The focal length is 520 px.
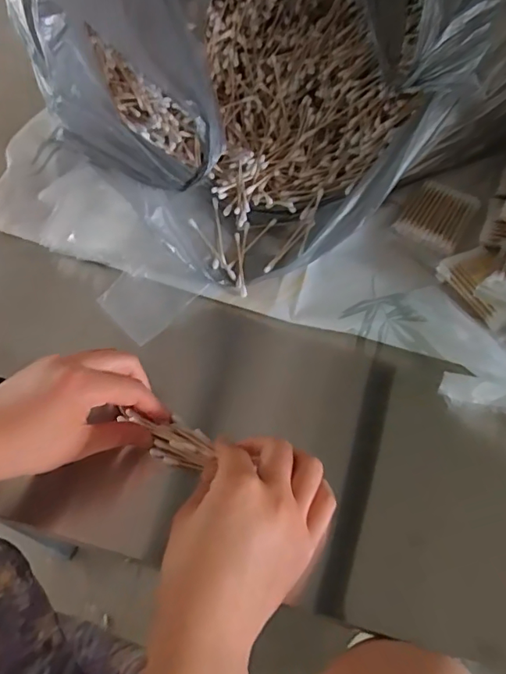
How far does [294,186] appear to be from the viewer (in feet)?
1.603

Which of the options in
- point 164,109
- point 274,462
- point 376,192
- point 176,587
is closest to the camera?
point 176,587

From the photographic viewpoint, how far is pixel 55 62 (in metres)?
0.396

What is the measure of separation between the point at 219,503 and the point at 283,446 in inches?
2.37

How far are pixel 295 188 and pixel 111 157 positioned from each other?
17.2 cm

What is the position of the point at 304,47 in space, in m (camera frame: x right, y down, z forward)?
(0.051, -0.291, 0.517)

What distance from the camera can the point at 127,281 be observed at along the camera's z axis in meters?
0.466

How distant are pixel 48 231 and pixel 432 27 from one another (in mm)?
363

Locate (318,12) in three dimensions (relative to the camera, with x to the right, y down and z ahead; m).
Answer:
(0.070, -0.347, 0.550)

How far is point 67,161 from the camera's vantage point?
0.563 m

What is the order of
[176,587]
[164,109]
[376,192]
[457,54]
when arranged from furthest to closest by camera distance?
[164,109] → [376,192] → [457,54] → [176,587]

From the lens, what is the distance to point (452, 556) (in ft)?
1.397

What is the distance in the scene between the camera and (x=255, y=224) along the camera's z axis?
48.9 centimetres

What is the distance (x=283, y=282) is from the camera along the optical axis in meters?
0.446

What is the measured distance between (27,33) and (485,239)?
458 mm

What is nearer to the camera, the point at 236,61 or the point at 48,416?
the point at 48,416

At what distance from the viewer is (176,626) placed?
25.9 cm

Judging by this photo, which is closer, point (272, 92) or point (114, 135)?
point (114, 135)

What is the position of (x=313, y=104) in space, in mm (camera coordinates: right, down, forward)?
(60, -232, 513)

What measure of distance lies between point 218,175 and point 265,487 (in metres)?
0.312

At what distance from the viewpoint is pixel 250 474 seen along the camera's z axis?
0.288 m

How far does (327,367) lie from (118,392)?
0.182 meters

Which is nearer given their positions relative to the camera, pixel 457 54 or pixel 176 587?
pixel 176 587
